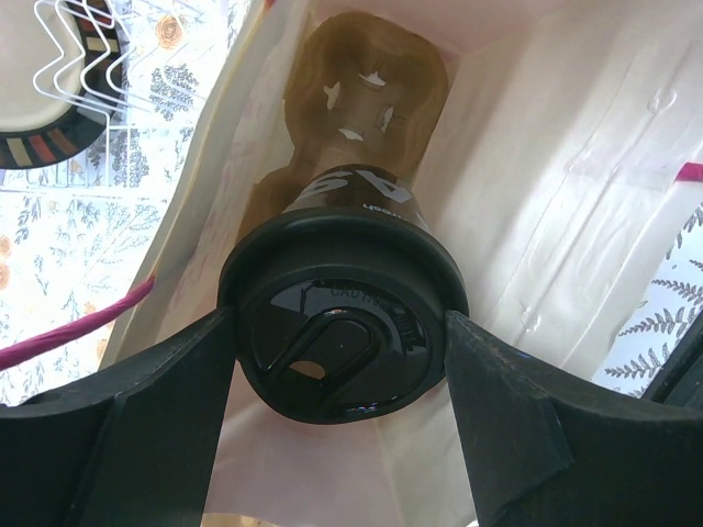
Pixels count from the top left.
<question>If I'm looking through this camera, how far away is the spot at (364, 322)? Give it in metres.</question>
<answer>0.136</answer>
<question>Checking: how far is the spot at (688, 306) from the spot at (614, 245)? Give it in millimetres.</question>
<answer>233</answer>
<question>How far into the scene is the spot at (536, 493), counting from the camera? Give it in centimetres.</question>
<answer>7.6</answer>
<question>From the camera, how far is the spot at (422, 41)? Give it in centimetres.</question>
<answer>29.6</answer>
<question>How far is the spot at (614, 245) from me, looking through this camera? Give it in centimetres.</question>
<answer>13.0</answer>
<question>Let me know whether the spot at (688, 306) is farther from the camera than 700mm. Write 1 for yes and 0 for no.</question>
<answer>0</answer>
